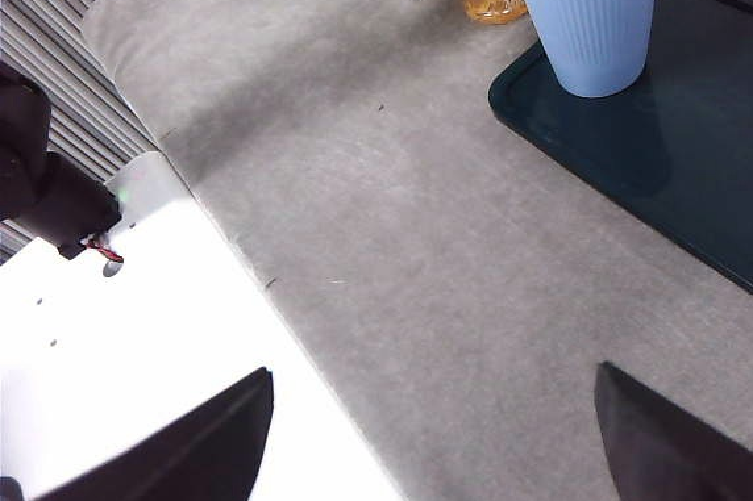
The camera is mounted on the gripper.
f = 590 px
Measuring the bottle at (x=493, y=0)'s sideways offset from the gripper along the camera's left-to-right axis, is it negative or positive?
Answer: Positive.
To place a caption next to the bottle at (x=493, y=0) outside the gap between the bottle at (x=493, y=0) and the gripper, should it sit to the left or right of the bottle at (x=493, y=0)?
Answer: Right.
